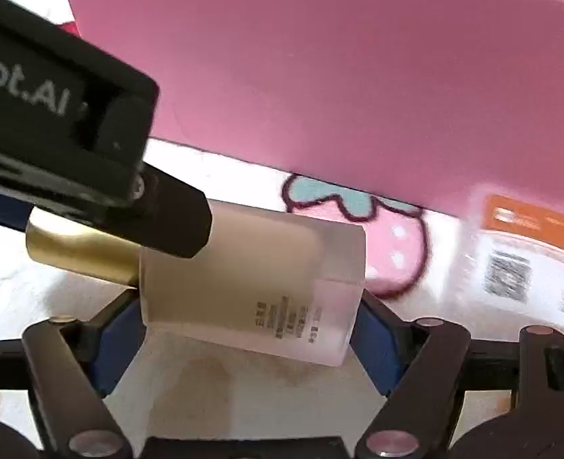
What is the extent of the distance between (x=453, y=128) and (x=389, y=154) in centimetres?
3.0

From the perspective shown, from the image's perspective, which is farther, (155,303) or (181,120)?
(181,120)

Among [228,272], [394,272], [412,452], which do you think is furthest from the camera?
[394,272]

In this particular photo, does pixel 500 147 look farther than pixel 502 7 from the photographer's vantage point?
Yes

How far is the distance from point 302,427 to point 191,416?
0.121 ft

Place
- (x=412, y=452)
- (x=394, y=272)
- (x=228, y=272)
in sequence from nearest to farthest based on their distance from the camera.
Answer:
1. (x=412, y=452)
2. (x=228, y=272)
3. (x=394, y=272)

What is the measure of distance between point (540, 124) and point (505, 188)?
0.115 ft

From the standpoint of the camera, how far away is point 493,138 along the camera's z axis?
177 mm

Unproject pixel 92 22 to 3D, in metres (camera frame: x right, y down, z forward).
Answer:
(-0.082, -0.090, 0.196)

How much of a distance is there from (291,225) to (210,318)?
3.1 centimetres

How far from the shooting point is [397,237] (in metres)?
0.201

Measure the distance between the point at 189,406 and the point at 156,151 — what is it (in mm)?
124

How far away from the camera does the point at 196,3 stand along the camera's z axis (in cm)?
17.4

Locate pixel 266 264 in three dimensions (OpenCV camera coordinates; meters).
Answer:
(-0.004, 0.009, 0.126)

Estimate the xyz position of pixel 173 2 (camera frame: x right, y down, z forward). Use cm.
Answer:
(-4.1, -8.7, 17.6)

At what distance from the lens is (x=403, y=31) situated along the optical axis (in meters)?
0.156

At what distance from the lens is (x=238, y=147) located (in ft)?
0.732

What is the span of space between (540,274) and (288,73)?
11.8 cm

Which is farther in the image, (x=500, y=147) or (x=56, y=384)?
(x=500, y=147)

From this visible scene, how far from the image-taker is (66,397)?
67 mm

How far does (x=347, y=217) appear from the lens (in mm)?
208

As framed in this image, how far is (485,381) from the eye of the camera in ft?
0.301

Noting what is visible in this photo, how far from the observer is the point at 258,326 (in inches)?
4.99
